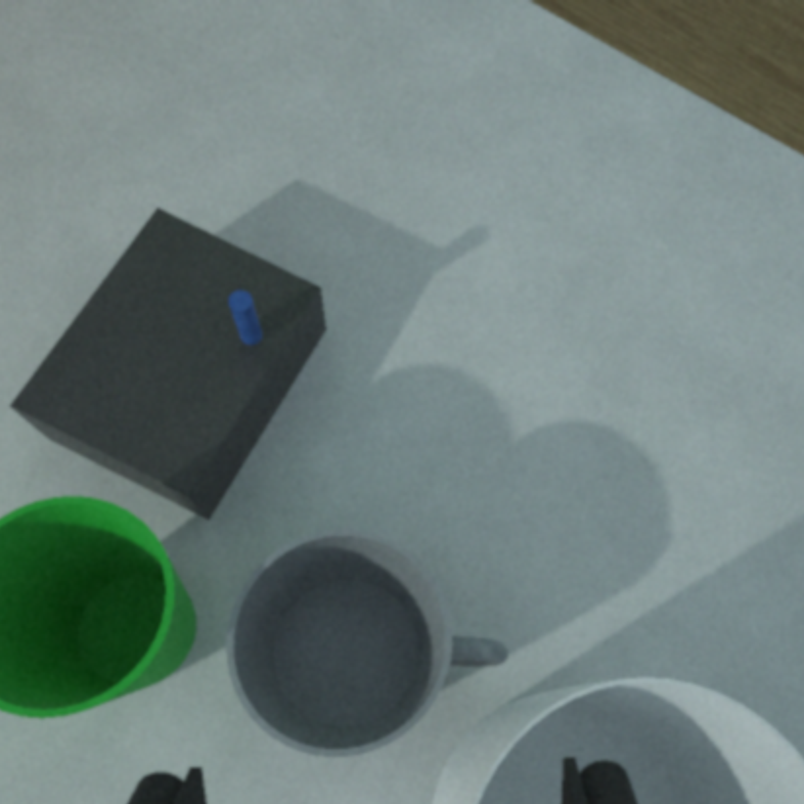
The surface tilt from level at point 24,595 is 83 deg.
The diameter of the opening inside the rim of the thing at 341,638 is 3.3 inches.
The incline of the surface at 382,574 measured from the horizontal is 82 deg.
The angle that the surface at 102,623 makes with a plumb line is 90 deg.
